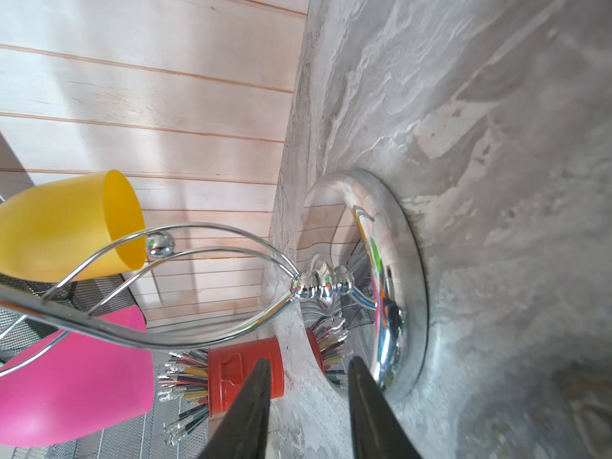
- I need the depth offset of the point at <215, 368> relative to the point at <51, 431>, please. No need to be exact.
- 216 mm
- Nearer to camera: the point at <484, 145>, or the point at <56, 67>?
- The point at <484, 145>
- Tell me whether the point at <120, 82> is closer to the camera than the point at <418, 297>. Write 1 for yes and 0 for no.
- 0
